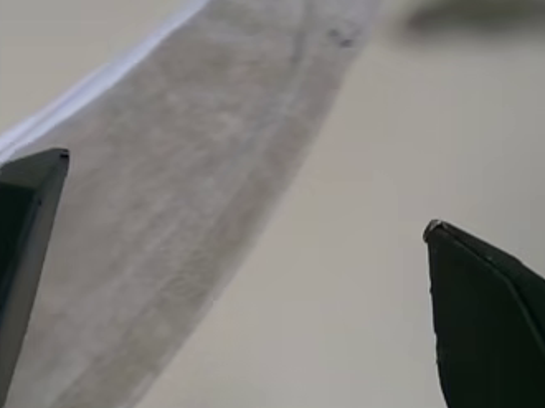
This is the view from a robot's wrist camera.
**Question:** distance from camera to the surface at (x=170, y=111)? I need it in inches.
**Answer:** approx. 12 in

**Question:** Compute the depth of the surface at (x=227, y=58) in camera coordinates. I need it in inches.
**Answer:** approx. 13 in

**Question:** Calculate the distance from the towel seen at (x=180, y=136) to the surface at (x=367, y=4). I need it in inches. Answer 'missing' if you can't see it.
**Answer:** approx. 7 in

